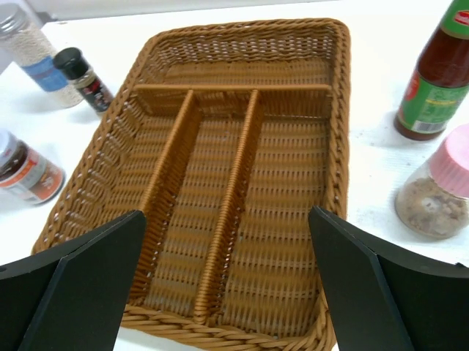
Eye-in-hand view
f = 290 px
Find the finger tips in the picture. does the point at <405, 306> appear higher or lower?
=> lower
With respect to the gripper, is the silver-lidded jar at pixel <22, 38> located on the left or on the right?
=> left
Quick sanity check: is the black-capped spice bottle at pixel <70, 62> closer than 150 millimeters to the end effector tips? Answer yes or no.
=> no
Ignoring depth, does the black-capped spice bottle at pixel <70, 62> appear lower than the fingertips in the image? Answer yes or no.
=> no
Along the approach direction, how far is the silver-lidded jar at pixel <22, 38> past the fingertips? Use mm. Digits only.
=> 322
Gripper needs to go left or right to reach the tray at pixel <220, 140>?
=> left
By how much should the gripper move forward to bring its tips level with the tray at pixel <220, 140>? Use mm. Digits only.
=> 198
